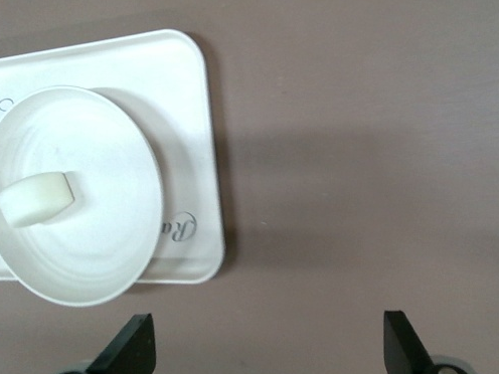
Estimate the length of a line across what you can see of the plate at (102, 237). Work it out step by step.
True size ≈ 20.1 cm
Opposite edges: (71, 87), (71, 306)
Size in pixels = 306 - 87 = 219 px
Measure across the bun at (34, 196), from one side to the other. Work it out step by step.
True size ≈ 4.5 cm
Opposite edges: (27, 177), (44, 222)
Size in pixels = √((44 - 27)² + (222 - 177)²) = 48 px
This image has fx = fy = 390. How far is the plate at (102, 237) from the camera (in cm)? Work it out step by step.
Distance from the camera = focal length × true size / size in pixels = 390 × 20.1 / 219 = 35.8 cm
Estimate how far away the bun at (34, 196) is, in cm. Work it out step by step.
Distance from the camera = focal length × true size / size in pixels = 390 × 4.5 / 48 = 36.6 cm
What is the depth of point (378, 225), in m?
0.313
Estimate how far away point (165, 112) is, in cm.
34.3
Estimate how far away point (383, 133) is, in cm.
30.3
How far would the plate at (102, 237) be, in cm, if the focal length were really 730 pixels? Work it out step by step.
Distance from the camera = focal length × true size / size in pixels = 730 × 20.1 / 219 = 67.0 cm
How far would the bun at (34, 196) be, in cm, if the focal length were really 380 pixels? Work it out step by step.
Distance from the camera = focal length × true size / size in pixels = 380 × 4.5 / 48 = 35.6 cm
